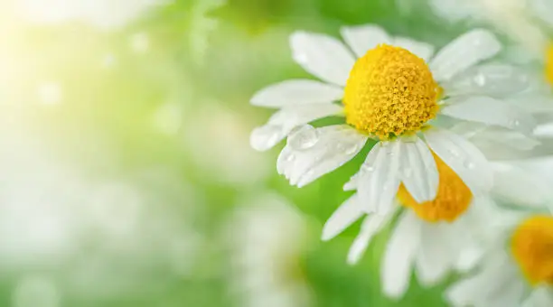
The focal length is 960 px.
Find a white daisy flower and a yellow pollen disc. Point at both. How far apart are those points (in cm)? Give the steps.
White daisy flower: pixel (387, 112), depth ~ 8.2 cm
Yellow pollen disc: pixel (389, 92), depth ~ 8.2 cm
Difference across the image ~ 0.2 cm
Depth difference = 8.2 - 8.2 = 0.0 cm
Total distance = sqrt(difference across the image**2 + depth difference**2) = sqrt(0.2**2 + 0.0**2) = 0.2 cm
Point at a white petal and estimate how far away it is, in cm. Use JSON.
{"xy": [490, 113], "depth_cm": 8.1}
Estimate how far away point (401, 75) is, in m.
0.082
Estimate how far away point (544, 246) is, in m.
0.100
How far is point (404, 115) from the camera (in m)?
0.082
